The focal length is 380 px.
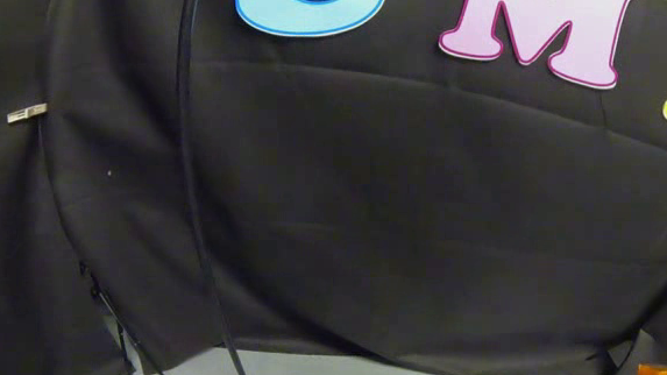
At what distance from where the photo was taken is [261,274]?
82.7 cm

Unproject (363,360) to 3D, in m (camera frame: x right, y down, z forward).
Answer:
(0.069, 0.587, 1.010)

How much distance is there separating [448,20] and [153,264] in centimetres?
91.7

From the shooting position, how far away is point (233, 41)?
590 mm

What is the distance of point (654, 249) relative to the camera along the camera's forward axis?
57.7cm

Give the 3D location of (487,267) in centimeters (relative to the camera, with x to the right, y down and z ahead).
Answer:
(31.5, 18.6, 70.4)

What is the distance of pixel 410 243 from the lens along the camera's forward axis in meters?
0.713

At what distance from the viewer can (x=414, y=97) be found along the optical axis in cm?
58.3

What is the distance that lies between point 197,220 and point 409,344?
641 millimetres

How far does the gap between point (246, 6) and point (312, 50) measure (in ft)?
0.499

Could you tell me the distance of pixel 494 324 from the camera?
2.542 feet

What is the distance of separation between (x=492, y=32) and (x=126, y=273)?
1.009 metres

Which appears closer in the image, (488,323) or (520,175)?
(520,175)

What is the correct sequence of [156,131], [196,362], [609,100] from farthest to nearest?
1. [196,362]
2. [156,131]
3. [609,100]

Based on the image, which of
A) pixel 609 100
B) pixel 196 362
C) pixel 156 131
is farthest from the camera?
pixel 196 362

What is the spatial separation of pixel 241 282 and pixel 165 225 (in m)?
0.240

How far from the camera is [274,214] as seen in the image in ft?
2.421

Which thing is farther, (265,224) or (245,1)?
(265,224)

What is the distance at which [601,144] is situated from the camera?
539 mm

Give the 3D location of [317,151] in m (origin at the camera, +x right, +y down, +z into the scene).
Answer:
(-0.031, -0.071, 0.660)

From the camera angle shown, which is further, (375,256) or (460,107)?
(375,256)

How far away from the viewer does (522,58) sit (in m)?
0.512

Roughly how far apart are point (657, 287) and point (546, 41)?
708mm
